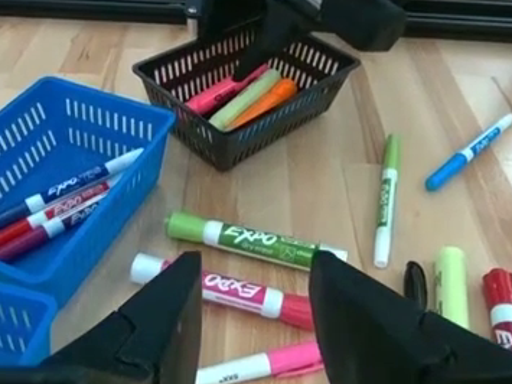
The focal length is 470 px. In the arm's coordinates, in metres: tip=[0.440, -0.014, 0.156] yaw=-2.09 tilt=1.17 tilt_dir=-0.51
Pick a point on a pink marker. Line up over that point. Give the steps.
Pink marker: at (234, 292)
Going straight down, the gripper lands: below the image
Offset right in the image ≈ -0.003 m
Offset up in the image ≈ 0.095 m
Image right, in the arm's axes = (cos(yaw), sin(yaw)) = (cos(-2.09), sin(-2.09)) = (-0.496, -0.868)
Image up, in the arm's axes = (-sin(yaw), cos(yaw)) = (0.868, -0.496)
Move = offset right * image right + offset up * image up = -0.003 * (-0.496, -0.868) + 0.095 * (0.868, -0.496) = (0.084, -0.045) m
Goal = tip + move = (0.440, -0.014) + (0.084, -0.045) = (0.524, -0.059) m
Distance to move = sqrt(0.084^2 + (-0.045)^2) = 0.095 m
Lined up to begin with (within 0.02 m)? 0.095 >= 0.02, so no
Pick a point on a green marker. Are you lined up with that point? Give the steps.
Green marker: at (273, 247)
Going straight down, the gripper lands: below the image
Offset right in the image ≈ 0.023 m
Offset up in the image ≈ 0.129 m
Image right, in the arm's axes = (cos(yaw), sin(yaw)) = (cos(-2.09), sin(-2.09)) = (-0.496, -0.868)
Image up, in the arm's axes = (-sin(yaw), cos(yaw)) = (0.868, -0.496)
Move = offset right * image right + offset up * image up = 0.023 * (-0.496, -0.868) + 0.129 * (0.868, -0.496) = (0.101, -0.084) m
Goal = tip + move = (0.440, -0.014) + (0.101, -0.084) = (0.541, -0.098) m
Distance to move = sqrt(0.101^2 + (-0.084)^2) = 0.131 m
Lined up (within 0.02 m)? 0.131 >= 0.02, so no
